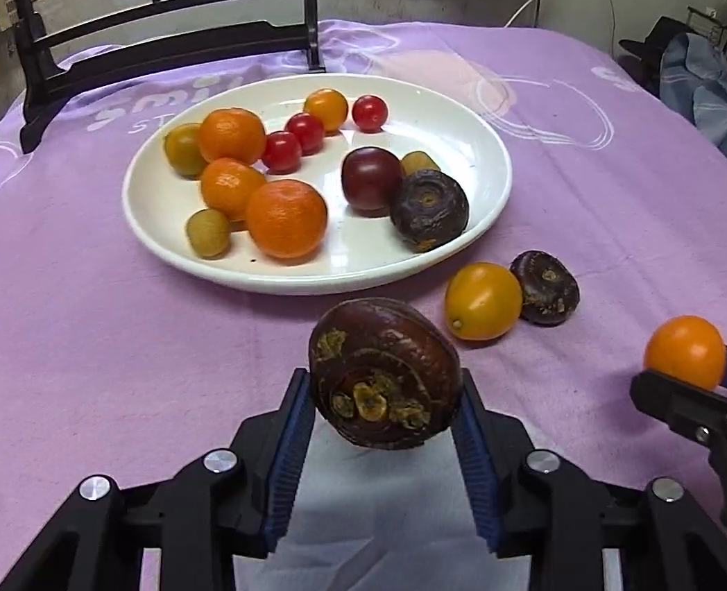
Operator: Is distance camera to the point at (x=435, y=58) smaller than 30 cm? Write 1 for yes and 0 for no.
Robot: 0
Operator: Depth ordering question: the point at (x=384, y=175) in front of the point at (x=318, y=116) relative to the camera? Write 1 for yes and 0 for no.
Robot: 1
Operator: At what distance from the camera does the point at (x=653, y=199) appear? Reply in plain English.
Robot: Estimated at 28 cm.
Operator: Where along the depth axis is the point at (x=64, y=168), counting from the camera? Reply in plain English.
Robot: It's roughly 31 cm from the lens.
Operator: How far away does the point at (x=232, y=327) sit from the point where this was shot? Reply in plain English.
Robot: It's roughly 21 cm from the lens.
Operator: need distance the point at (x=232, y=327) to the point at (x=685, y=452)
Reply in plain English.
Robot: Best guess: 24 cm.
